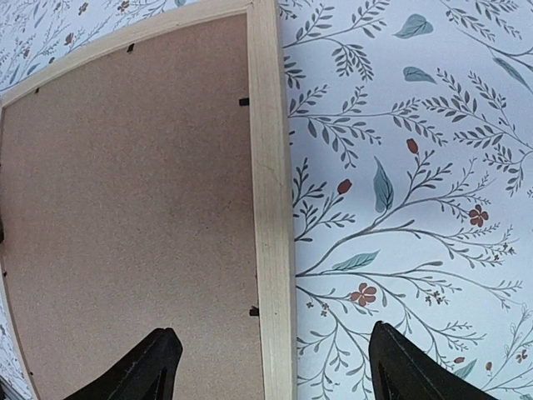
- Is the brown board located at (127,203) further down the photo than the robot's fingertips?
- No.
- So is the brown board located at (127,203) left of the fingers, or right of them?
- Left.
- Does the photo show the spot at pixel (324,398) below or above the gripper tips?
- Below.
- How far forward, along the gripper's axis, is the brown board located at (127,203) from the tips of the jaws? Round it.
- 0.10 meters.
